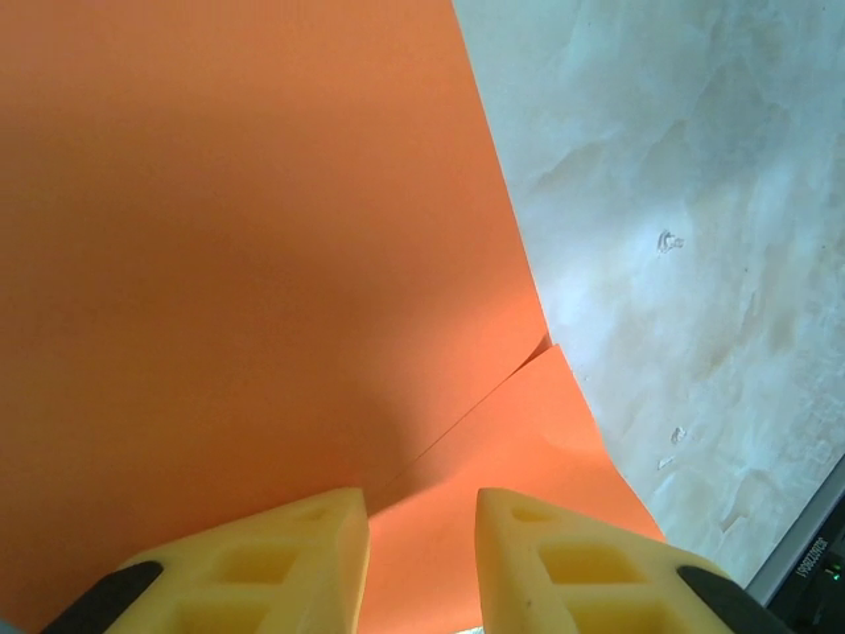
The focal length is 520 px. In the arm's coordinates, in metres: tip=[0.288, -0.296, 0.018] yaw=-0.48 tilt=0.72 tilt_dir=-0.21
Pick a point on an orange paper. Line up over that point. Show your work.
Orange paper: at (266, 278)
Spot straight below the gripper: (406, 502)
Offset right in the image ≈ -0.023 m
Offset up in the image ≈ 0.044 m
Image right, in the arm's axes = (cos(yaw), sin(yaw)) = (cos(-0.48), sin(-0.48)) = (0.887, -0.462)
Image up, in the arm's axes = (-sin(yaw), cos(yaw)) = (0.462, 0.887)
Move = offset right × image right + offset up × image up = -0.023 × (0.887, -0.462) + 0.044 × (0.462, 0.887) = (0.000, 0.050) m
Target = tip + move = (0.288, -0.296) + (0.000, 0.050) = (0.288, -0.246) m
Length of the move = √(0.000² + 0.050²) = 0.050 m
Lined up before moving (within 0.02 m)? 0.050 ≥ 0.02, so no
